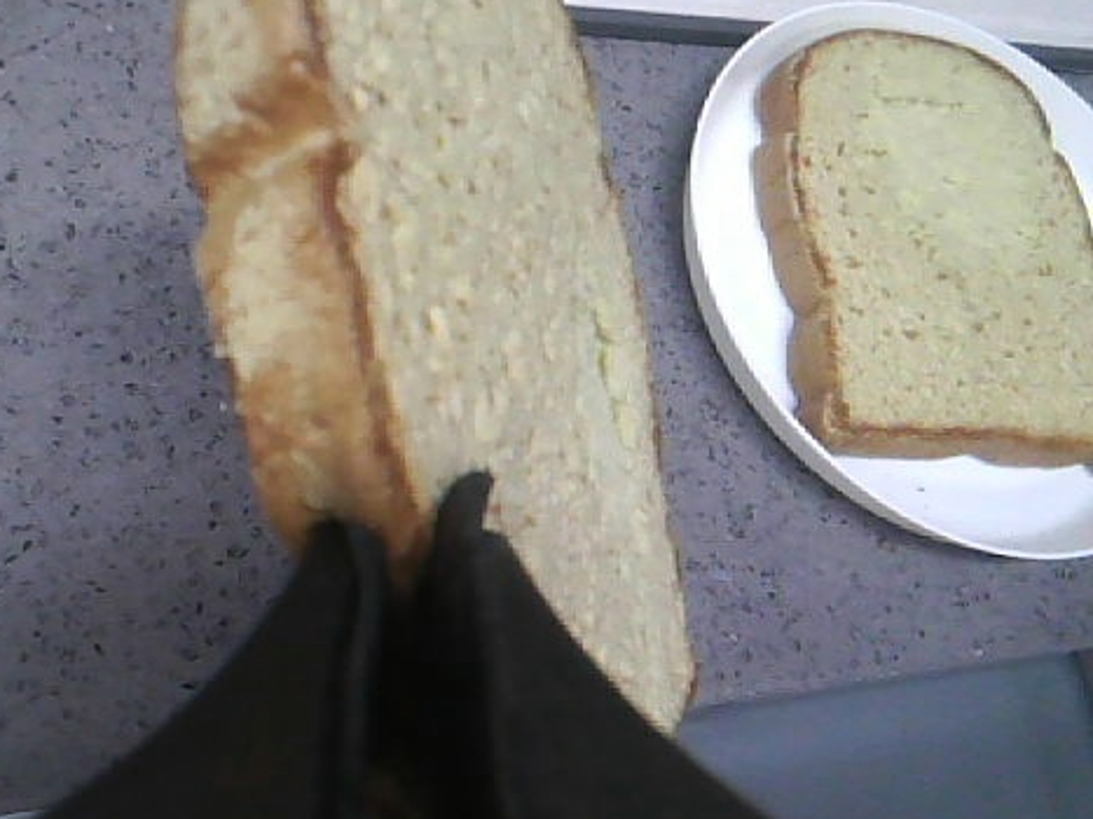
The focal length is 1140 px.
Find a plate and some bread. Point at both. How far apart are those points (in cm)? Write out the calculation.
Plate: at (1009, 511), depth ≈ 33.2 cm
Bread: at (925, 218), depth ≈ 34.5 cm
Offset across the image ≈ 8.7 cm
Depth offset = 34.5 - 33.2 = 1.3 cm
Straight-line distance = sqrt(offset across the image^2 + depth offset^2) = sqrt(8.7^2 + 1.3^2) = 8.8 cm
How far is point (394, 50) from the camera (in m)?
0.13
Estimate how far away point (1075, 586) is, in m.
0.34
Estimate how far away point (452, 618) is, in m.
0.10
